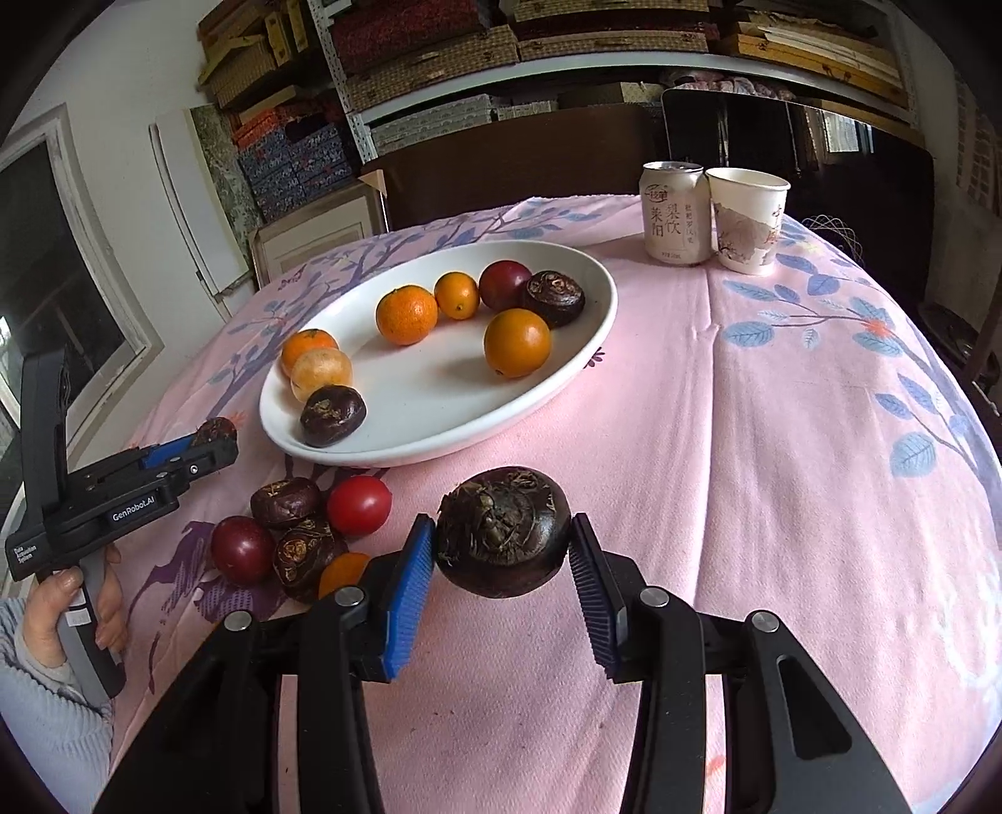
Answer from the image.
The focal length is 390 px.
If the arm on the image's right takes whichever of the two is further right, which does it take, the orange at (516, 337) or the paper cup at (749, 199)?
The paper cup.

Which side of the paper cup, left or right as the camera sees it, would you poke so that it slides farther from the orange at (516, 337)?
Left.

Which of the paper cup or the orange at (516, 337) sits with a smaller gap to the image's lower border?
The orange.

